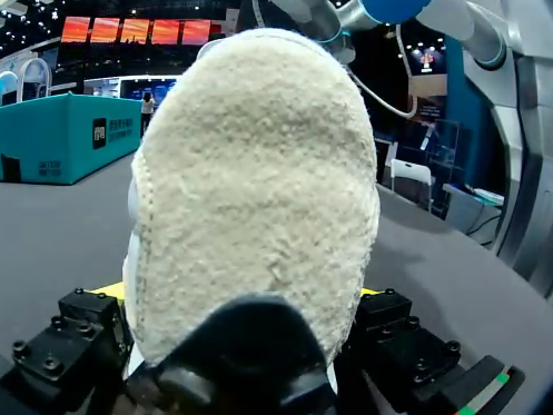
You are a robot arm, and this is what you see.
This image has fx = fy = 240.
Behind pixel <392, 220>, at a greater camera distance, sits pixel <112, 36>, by 310.6 cm.
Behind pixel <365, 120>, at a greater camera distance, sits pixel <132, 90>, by 412.8 cm.
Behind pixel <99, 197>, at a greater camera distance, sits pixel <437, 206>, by 155.4 cm.
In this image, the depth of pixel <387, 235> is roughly 26.0 cm.
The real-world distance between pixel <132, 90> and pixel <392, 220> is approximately 583.0 cm.
